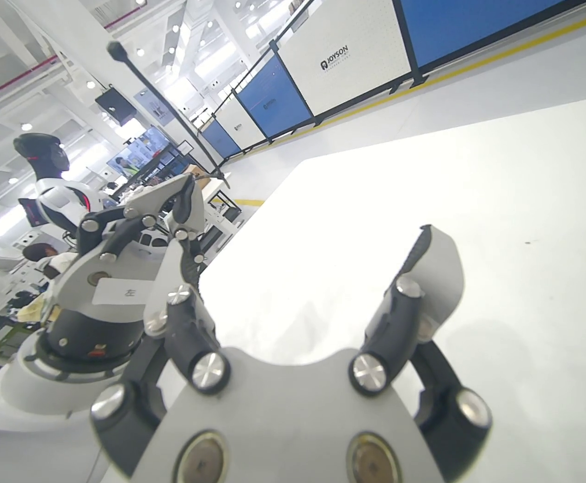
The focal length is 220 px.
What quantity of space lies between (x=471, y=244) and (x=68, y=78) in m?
7.13

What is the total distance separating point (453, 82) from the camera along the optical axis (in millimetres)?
1496

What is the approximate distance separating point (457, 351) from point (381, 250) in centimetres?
13.3

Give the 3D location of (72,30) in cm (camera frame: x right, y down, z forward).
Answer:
(-391.3, -375.4, 346.5)

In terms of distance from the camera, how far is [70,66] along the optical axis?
13.284 ft

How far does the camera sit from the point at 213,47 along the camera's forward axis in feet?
14.87

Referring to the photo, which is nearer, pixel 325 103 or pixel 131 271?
pixel 131 271

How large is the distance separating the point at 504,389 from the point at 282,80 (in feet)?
11.37

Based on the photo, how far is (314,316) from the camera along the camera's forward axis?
28.3cm

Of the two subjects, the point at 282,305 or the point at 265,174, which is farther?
the point at 265,174

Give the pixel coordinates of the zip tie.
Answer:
(154, 91)

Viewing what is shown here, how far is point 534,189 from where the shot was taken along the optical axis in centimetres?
20.9

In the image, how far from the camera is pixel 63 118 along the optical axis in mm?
4383

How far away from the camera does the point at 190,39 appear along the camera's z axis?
4.35 m

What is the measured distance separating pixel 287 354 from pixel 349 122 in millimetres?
2540

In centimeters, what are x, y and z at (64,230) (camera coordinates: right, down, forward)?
(-139.5, -7.5, 128.9)

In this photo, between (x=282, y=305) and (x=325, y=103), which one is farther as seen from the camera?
(x=325, y=103)

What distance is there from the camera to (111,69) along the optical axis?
391.8 centimetres
